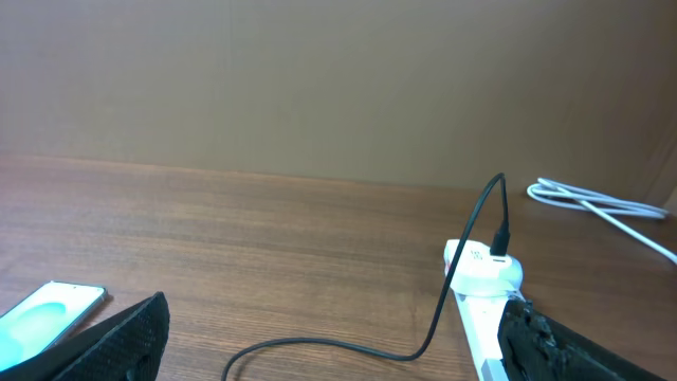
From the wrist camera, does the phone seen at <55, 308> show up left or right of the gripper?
left
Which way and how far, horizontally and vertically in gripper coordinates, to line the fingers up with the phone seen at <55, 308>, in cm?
left: 26.2 and down: 16.1
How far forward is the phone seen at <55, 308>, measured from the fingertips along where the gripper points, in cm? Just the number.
16.9
